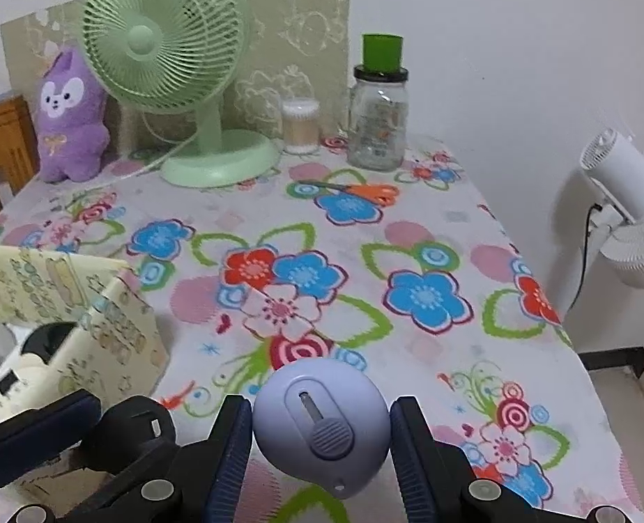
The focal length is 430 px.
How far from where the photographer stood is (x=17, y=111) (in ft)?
1.871

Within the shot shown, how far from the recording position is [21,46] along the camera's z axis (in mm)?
539

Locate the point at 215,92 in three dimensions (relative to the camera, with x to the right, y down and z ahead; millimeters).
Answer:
(-122, -199, 463)

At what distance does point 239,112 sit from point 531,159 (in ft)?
1.746

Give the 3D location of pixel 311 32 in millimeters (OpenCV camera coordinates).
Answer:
(-16, -354, 595)

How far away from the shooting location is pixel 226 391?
0.293 m

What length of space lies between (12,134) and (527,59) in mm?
893

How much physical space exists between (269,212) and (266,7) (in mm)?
340

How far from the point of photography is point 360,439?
0.356 feet

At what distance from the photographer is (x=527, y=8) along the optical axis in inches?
22.00

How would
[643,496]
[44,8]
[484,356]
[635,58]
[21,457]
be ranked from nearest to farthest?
1. [21,457]
2. [484,356]
3. [44,8]
4. [635,58]
5. [643,496]

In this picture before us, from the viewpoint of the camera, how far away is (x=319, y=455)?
106 millimetres

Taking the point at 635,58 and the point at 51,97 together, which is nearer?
the point at 51,97

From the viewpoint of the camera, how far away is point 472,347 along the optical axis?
0.327 m

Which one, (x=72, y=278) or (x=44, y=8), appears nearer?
(x=72, y=278)

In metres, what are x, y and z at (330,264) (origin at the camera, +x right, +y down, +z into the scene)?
(0.008, 0.003, 0.412)

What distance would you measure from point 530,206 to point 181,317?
0.714 m

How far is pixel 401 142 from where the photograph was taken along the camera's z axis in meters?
0.569

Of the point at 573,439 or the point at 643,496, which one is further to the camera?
the point at 643,496

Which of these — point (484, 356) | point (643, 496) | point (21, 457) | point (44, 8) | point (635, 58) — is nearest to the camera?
point (21, 457)

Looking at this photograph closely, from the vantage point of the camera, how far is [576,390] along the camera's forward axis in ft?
0.945

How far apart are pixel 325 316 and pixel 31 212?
0.470 meters

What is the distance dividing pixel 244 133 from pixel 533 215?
0.582 meters
